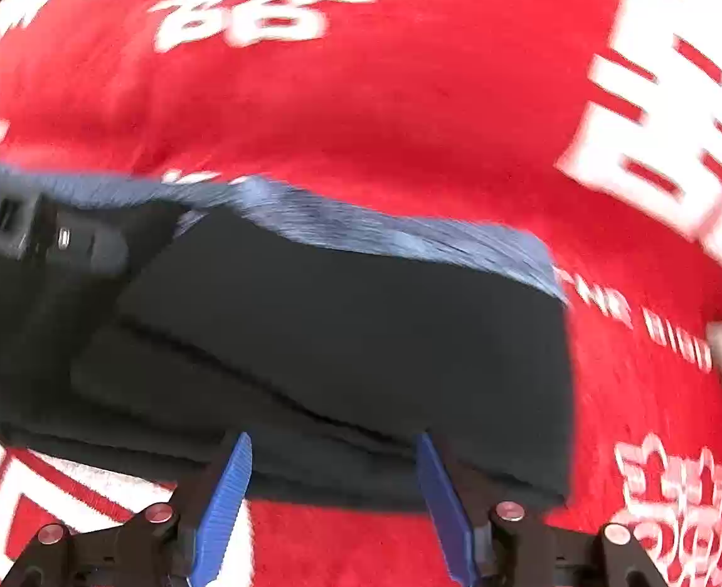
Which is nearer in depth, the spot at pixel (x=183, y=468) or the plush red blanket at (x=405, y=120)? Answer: The spot at pixel (x=183, y=468) sits closer.
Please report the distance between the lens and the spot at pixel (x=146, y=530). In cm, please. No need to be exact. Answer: I'd say 6 cm.
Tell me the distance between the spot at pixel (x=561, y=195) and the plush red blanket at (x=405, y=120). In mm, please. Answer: Best guess: 142 mm.
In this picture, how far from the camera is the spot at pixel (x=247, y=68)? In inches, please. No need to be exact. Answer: I'd estimate 10 in.
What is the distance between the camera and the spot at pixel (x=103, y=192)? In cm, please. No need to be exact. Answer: The depth is 26 cm.
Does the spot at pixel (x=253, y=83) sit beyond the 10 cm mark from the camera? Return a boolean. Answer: True
